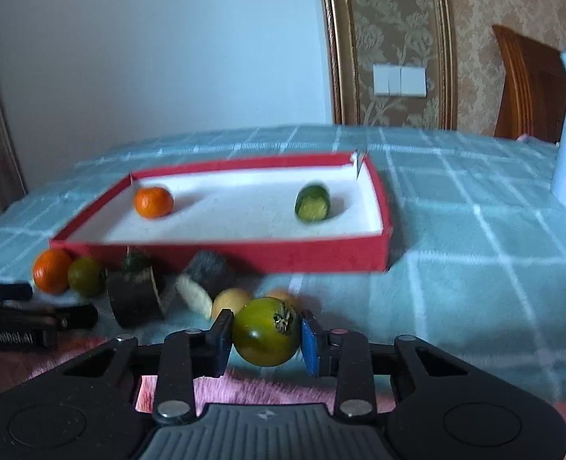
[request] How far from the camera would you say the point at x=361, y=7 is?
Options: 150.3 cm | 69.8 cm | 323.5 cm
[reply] 69.8 cm
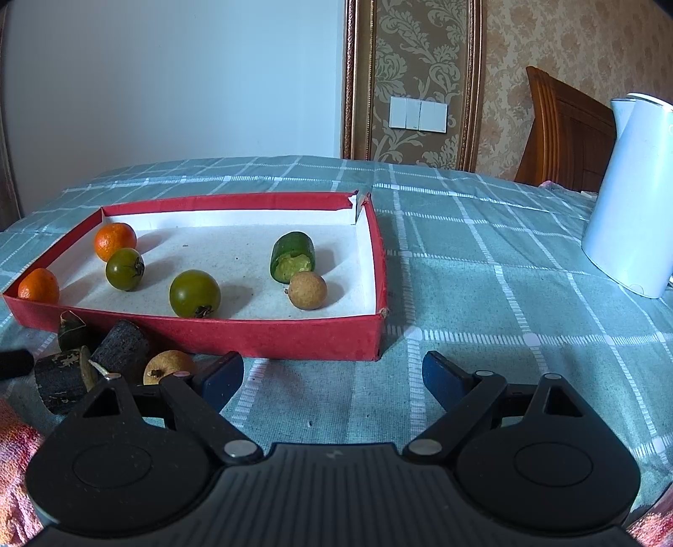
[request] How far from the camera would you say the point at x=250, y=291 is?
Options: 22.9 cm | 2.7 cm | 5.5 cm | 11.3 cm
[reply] 22.9 cm
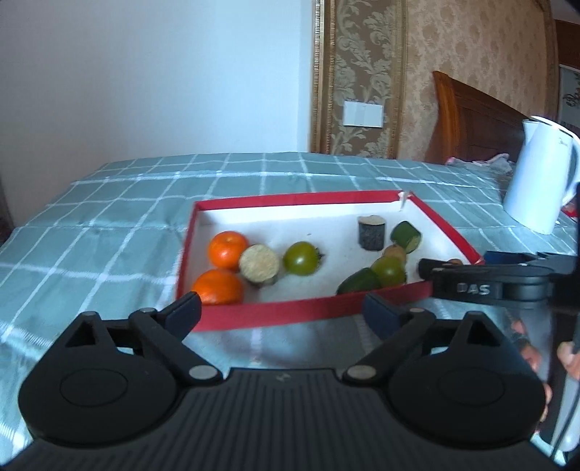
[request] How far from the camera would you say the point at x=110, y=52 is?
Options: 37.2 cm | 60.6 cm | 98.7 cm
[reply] 60.6 cm
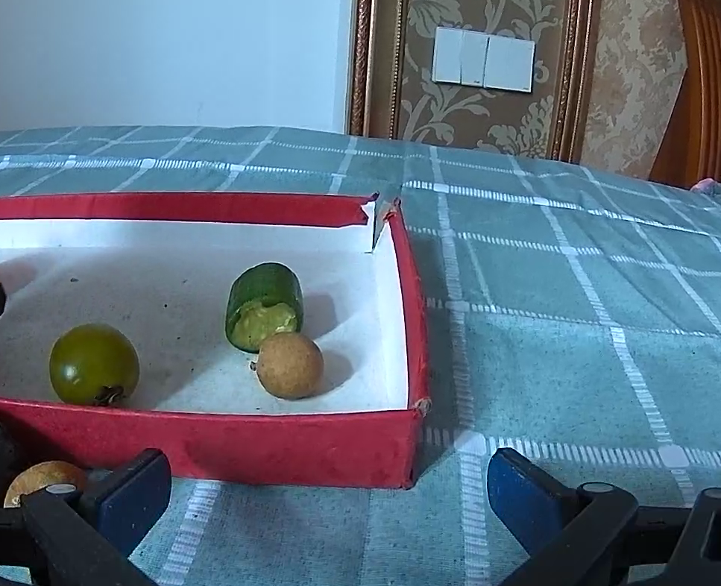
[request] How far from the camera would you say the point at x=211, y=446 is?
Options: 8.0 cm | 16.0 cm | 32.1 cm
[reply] 16.0 cm
